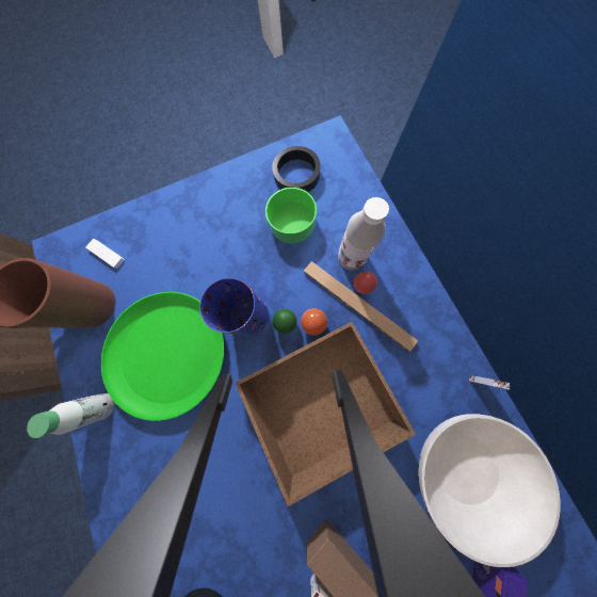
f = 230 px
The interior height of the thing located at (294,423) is 2.2in.
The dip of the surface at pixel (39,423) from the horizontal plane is 0 deg.
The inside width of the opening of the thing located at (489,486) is 6.8in.
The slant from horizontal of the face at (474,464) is 0 deg.
